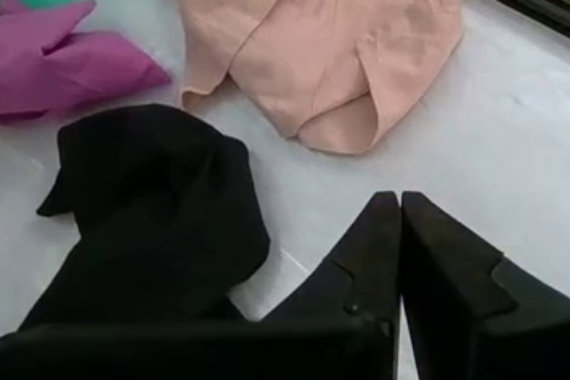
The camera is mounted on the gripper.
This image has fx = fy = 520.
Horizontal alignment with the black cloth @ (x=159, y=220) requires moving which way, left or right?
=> left
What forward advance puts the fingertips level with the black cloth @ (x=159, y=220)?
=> about 0.197 meters
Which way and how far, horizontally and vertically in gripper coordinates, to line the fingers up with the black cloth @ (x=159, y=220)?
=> left: 0.136 meters and down: 0.120 meters
